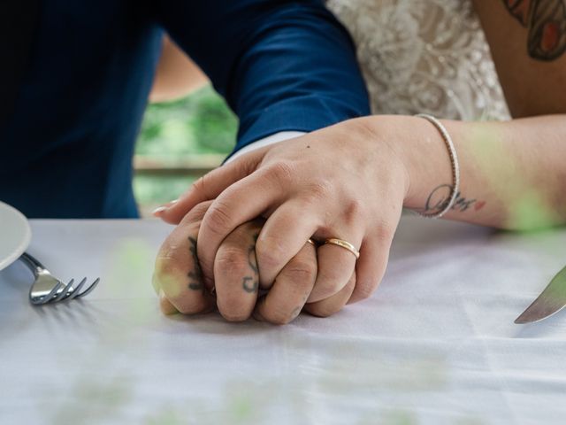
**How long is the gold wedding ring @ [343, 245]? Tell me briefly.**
Best guess, 2.1 cm.

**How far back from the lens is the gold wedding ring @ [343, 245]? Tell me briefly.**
Roughly 62.7 cm from the viewpoint.

